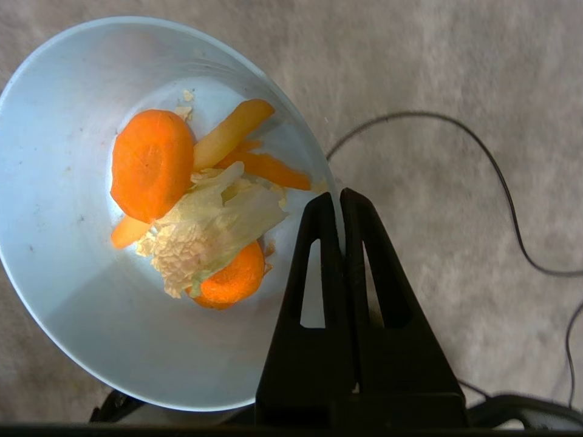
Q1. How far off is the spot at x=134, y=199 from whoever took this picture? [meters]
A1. 0.146 m

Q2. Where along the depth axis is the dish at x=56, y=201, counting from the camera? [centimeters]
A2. 14.6 cm

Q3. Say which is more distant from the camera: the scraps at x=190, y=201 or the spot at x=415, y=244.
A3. the spot at x=415, y=244

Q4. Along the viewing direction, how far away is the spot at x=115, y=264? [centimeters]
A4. 16.1 cm

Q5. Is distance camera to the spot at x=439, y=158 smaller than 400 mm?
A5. no

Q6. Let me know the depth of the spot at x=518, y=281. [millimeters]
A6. 797 mm

